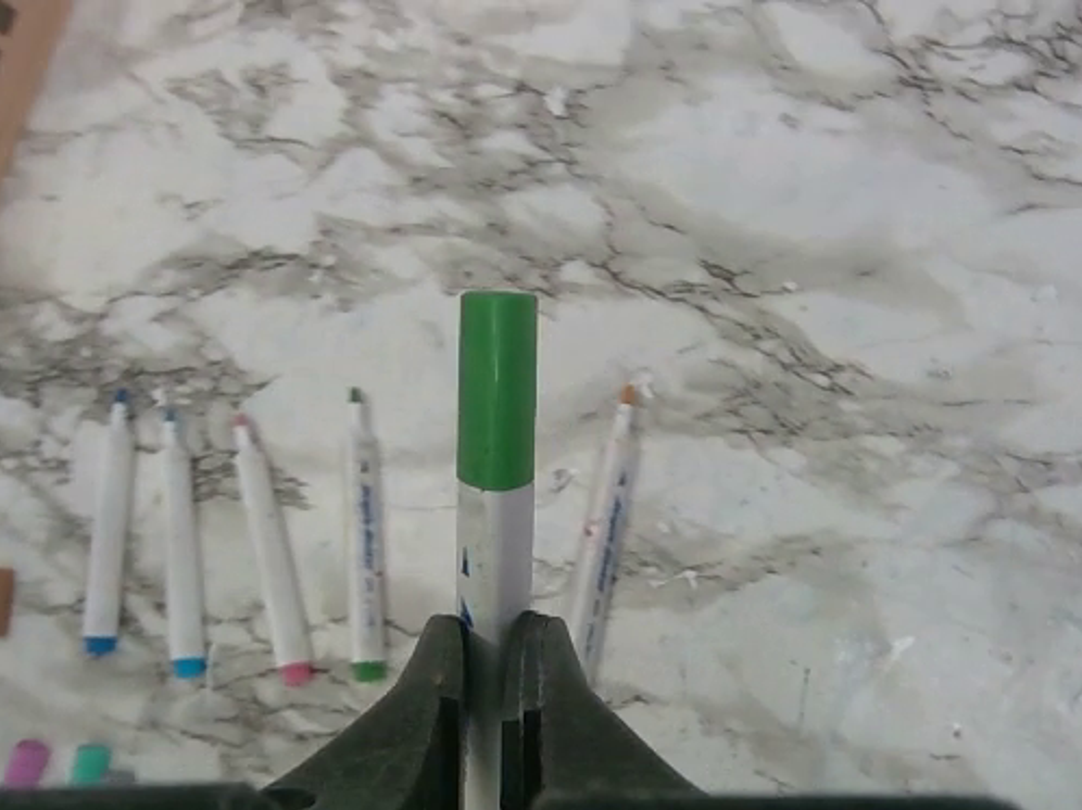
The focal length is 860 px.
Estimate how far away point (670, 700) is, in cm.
28.6
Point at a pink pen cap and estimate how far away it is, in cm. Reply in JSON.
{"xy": [29, 758], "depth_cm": 35.0}
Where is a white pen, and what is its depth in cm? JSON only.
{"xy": [285, 617], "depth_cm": 32.4}
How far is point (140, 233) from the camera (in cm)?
38.4
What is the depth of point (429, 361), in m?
0.331
